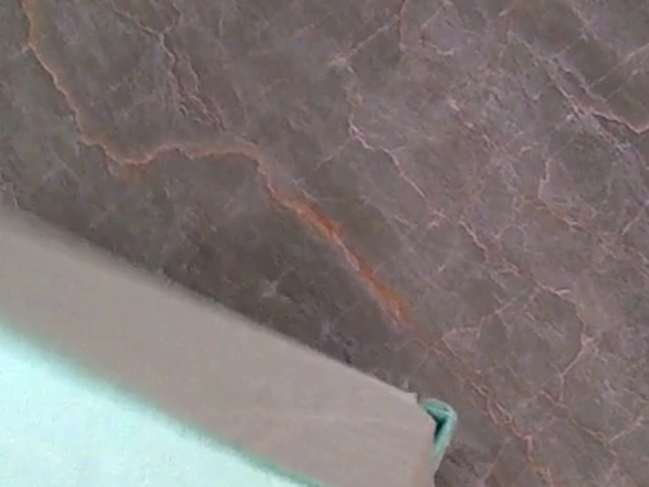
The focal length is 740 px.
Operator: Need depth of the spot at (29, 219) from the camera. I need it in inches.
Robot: Maybe 9.7 inches.
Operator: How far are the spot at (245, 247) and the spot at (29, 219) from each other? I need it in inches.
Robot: My estimate is 2.8 inches.
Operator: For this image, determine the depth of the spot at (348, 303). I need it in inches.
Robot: Approximately 8.7 inches.
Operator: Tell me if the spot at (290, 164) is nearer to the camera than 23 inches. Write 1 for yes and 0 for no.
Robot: 1
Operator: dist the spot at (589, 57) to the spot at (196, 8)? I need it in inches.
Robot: Roughly 5.2 inches.
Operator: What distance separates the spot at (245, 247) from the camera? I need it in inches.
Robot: Close to 9.1 inches.
